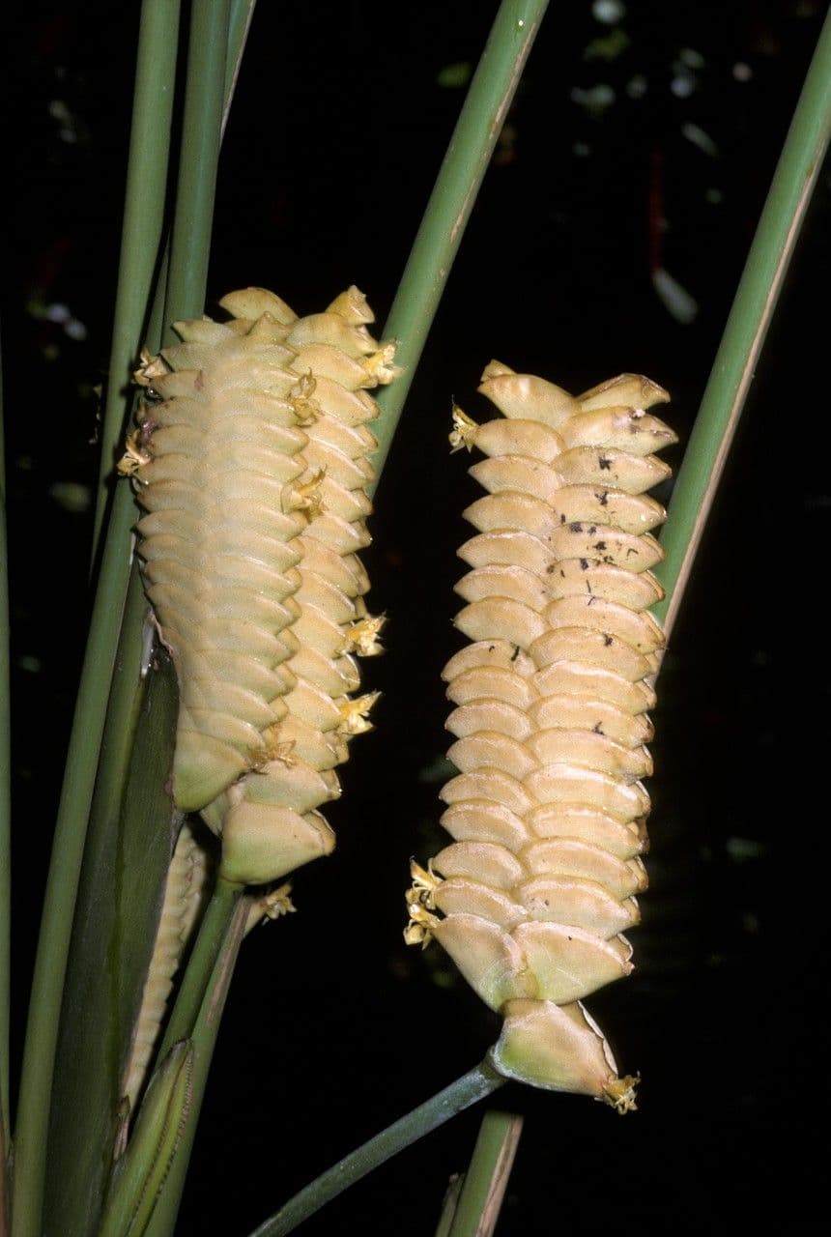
In this picture, how far from the camera is the spiral bract arrangement at (548, 720)? (in centimetres) Leave out the unit.
=> 42.2
Point (184, 331) closer than 20 cm to the lens? Write 1 for yes and 0 for no.
=> 0
Camera-to-point (546, 673) range? (in centimetres) Leave out the unit.
=> 42.3
